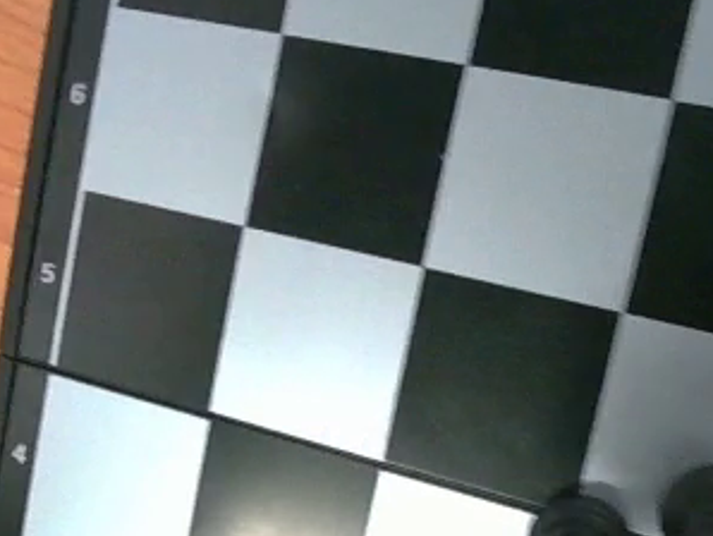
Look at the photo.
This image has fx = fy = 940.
<question>I want the one farther from the camera, point (72, 494) or point (417, 266).
A) point (417, 266) B) point (72, 494)</question>
<answer>B</answer>
<question>Distance from point (257, 27) to point (417, 266)?
A) 48 millimetres B) 32 millimetres</question>
<answer>A</answer>
<question>What's the 3D distance point (72, 494) to point (101, 266)?
A) 70 millimetres B) 41 millimetres</question>
<answer>B</answer>
<question>Work out how far point (32, 113) is from the camera's viewpoint.
A) 194 millimetres B) 391 millimetres C) 96 millimetres D) 790 millimetres</question>
<answer>A</answer>
<question>How far into the scene is point (357, 534), counting from the camera?
A) 150 millimetres B) 17 millimetres C) 72 millimetres D) 34 millimetres</question>
<answer>A</answer>
<question>Assess if point (101, 266) is at a larger distance from the camera than point (479, 372).
A) No B) Yes</question>
<answer>B</answer>
<question>camera to point (257, 27) distance pls
A) 158 millimetres B) 246 millimetres</question>
<answer>A</answer>
<question>Estimate the distance that separates point (479, 372) and point (32, 113).
A) 107 millimetres B) 268 millimetres C) 169 millimetres</question>
<answer>A</answer>
